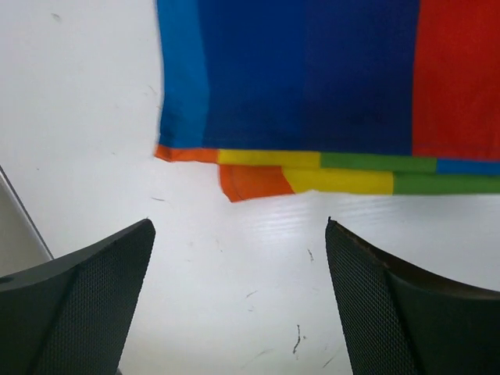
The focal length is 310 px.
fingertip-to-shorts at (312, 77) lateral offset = right 47 millimeters
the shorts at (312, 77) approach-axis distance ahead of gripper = 108 millimeters
